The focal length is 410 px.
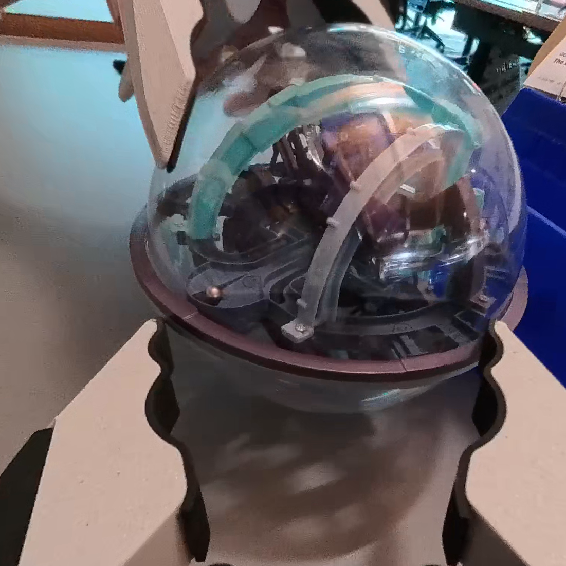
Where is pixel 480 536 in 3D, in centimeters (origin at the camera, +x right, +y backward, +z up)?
(3.2, -5.9, -4.1)

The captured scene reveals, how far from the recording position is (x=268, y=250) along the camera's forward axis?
12.7cm

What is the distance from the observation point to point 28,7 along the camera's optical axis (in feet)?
2.29

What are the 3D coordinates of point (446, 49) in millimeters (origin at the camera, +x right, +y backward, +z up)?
(2004, -5318, 2728)

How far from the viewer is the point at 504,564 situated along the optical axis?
2.15 inches

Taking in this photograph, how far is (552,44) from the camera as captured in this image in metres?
0.42

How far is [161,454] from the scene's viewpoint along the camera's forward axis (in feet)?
0.25

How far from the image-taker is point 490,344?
4.33 inches

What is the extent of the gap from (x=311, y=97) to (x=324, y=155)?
1.8 cm

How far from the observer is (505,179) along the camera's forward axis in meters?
0.14

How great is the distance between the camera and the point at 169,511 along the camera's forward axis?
2.56 inches

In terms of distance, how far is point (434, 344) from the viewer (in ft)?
0.39

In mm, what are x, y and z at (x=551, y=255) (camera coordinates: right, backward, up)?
(122, -180, 12)
